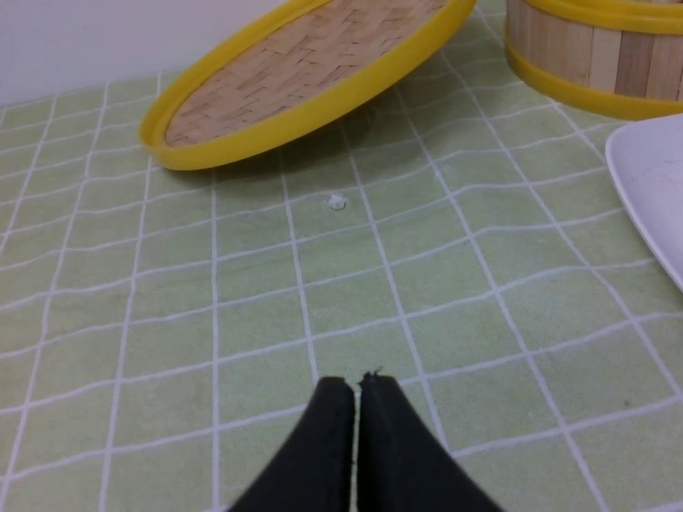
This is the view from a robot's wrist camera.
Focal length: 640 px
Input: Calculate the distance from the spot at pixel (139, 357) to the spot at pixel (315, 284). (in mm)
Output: 98 millimeters.
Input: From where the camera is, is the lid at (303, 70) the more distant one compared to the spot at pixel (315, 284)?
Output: Yes.
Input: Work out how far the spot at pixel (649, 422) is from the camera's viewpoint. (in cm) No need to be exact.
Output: 25 centimeters.
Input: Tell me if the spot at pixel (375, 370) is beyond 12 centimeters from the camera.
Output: Yes.
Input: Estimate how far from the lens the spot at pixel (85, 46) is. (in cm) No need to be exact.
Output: 58 centimeters.
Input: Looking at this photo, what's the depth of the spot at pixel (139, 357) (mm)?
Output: 328 millimeters.
